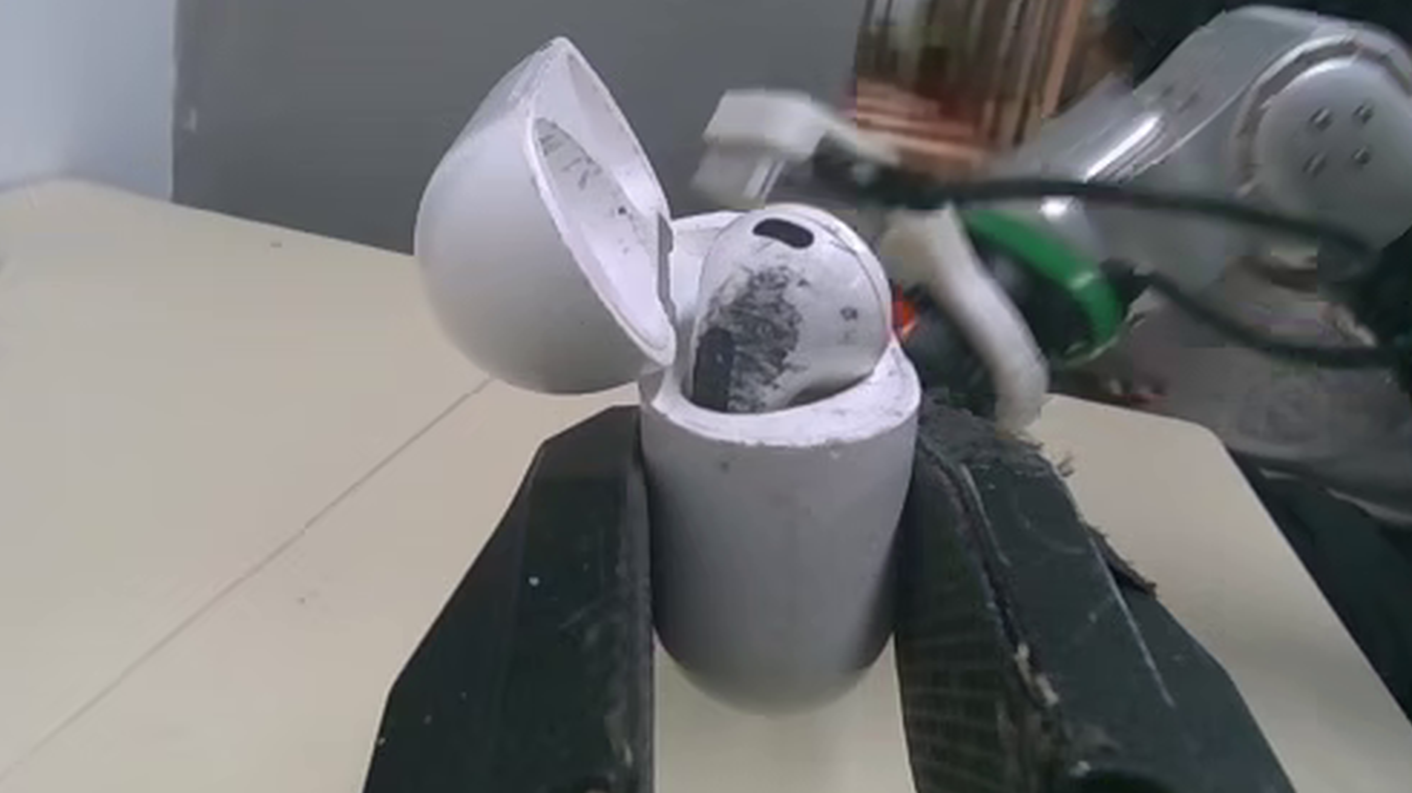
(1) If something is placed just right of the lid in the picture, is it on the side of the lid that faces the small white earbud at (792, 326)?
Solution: yes
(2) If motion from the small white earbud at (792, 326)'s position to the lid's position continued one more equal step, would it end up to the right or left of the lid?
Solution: left
